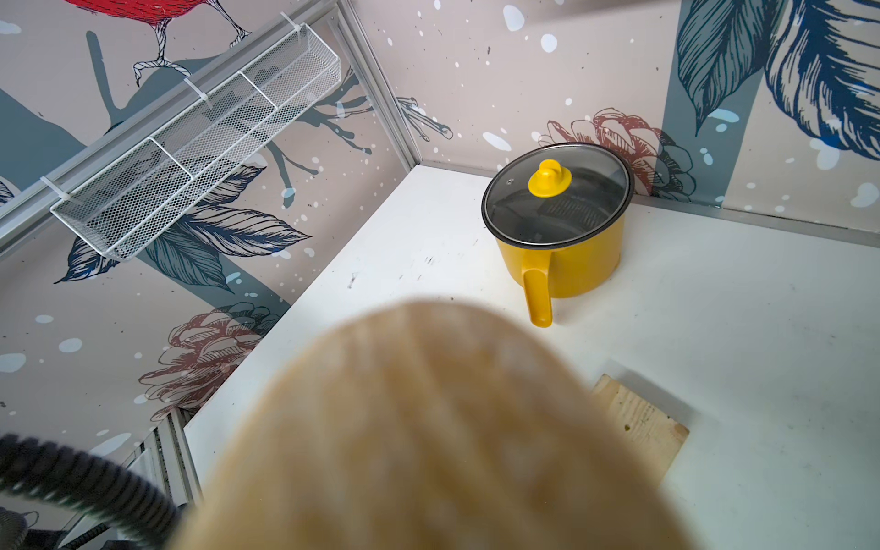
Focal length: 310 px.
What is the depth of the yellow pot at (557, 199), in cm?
39.4
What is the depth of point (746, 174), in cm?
39.5
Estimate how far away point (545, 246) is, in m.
0.338
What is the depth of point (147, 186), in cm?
46.8
